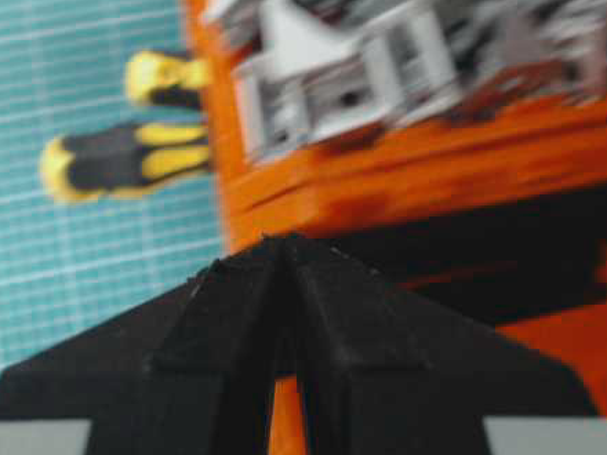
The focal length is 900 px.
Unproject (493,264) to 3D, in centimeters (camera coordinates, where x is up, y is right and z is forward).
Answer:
(-1.2, 6.3, 30.0)

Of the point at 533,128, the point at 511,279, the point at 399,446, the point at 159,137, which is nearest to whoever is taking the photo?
the point at 399,446

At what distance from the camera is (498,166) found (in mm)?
263

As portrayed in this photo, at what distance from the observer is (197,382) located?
80 mm

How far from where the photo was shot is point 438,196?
275mm

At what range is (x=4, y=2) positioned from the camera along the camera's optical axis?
54.3 centimetres

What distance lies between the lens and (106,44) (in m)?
0.546

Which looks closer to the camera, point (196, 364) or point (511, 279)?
point (196, 364)

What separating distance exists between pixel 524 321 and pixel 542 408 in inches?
9.63

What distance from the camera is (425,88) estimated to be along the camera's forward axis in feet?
0.924

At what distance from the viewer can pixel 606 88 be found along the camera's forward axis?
0.296 m

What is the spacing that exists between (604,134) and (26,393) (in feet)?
0.733

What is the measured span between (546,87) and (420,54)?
0.143 feet

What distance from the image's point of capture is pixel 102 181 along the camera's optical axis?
0.359 m

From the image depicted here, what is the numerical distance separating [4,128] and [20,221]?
0.188ft

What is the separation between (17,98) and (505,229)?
0.352 m

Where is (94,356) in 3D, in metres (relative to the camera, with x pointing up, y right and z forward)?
(-0.013, -0.020, 0.087)

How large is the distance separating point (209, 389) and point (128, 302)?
1.525 feet

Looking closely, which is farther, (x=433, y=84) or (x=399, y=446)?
(x=433, y=84)

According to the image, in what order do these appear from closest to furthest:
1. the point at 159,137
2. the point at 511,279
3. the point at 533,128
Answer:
the point at 533,128, the point at 511,279, the point at 159,137

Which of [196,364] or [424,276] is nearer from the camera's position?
[196,364]

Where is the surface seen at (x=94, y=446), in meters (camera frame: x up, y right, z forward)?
(-0.017, -0.016, 0.069)

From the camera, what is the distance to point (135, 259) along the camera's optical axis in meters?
0.536
